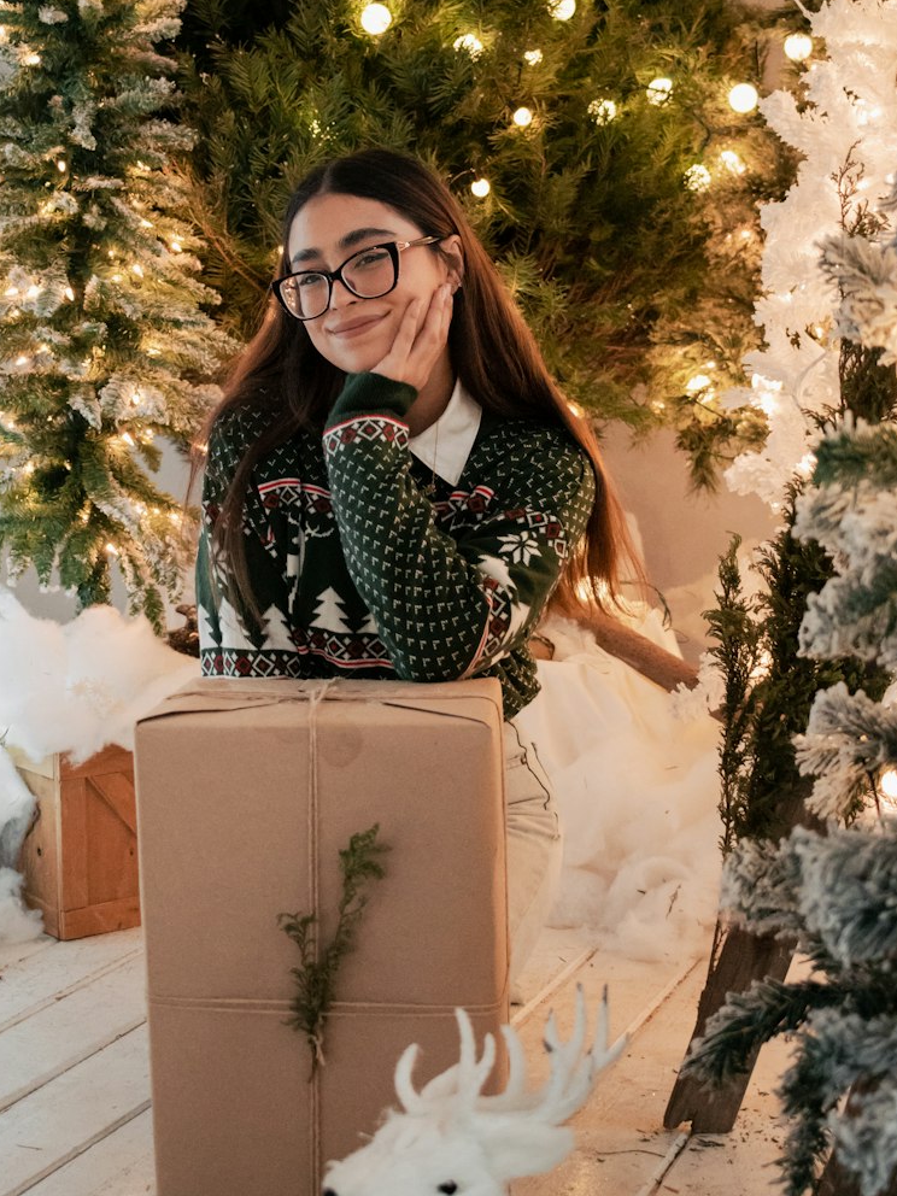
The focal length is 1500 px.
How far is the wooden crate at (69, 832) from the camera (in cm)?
257.2
